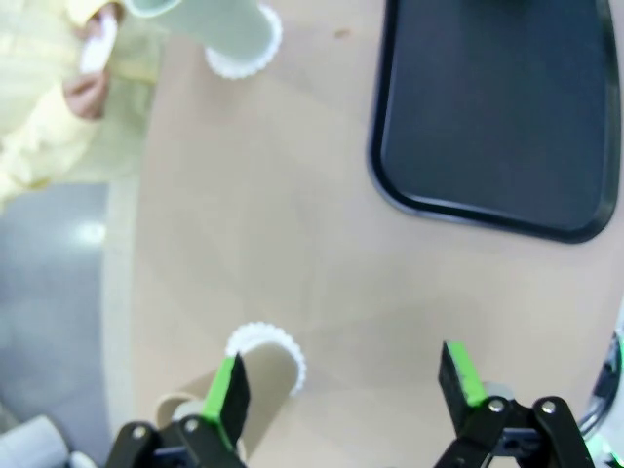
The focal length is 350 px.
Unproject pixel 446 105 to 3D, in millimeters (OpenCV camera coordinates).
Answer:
(131, -131, 314)

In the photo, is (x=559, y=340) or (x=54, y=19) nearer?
(x=559, y=340)

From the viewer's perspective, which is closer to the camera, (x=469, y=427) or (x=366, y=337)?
(x=469, y=427)

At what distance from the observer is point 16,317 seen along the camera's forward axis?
6.439ft

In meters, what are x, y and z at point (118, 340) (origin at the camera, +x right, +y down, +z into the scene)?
(-0.985, 0.514, 1.600)

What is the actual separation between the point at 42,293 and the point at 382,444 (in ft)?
7.55

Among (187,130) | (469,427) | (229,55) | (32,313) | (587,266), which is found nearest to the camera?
(469,427)

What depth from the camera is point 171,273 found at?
0.42 m

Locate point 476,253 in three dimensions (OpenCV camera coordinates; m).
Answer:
(0.159, 0.012, 0.319)

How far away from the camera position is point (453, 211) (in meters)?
0.32

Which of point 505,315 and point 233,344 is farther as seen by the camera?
point 233,344

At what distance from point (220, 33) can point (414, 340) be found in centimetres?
35.7

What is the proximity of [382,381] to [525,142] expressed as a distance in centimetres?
28.4

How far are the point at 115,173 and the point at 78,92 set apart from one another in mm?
253

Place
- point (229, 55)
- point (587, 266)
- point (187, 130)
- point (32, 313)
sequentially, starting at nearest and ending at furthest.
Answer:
point (587, 266)
point (229, 55)
point (187, 130)
point (32, 313)

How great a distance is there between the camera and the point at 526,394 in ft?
1.01

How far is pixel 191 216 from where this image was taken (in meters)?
0.41

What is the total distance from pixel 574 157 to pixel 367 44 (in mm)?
243

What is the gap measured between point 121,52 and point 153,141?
22.8cm

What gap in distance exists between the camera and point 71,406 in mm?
1823

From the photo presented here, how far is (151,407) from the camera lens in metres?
0.46

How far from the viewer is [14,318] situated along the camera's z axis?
197.5 centimetres

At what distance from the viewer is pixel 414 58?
0.32m
